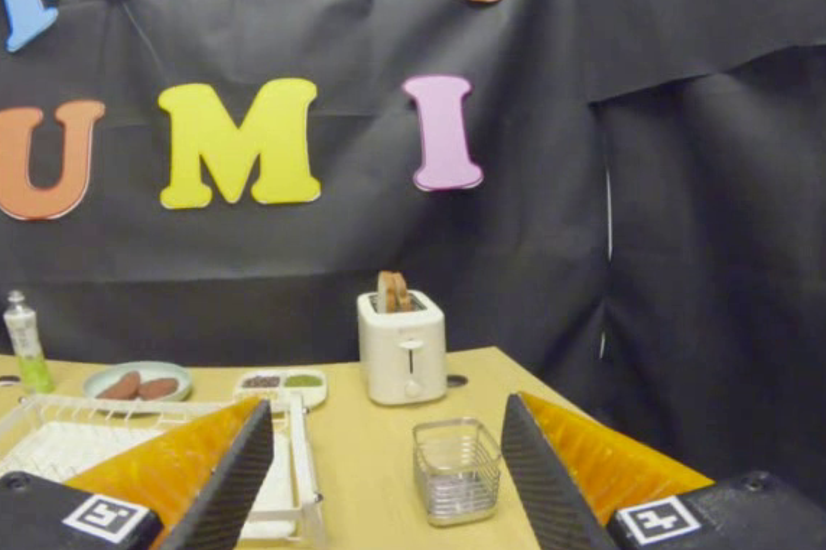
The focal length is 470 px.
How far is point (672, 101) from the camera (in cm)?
84.2
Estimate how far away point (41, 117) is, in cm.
80.8
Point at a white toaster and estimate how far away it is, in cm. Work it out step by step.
Position in the image: (399, 337)
Opposite edges: (360, 349), (445, 345)
Size in the image = sqrt((445 - 360)^2 + (349 - 345)^2) = 85 px
True size ≈ 13.1 cm
Depth = focal length * true size / size in the image = 470 * 13.1 / 85 = 72.4 cm
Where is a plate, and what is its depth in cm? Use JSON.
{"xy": [155, 368], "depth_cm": 78.5}
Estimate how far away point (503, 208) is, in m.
1.091
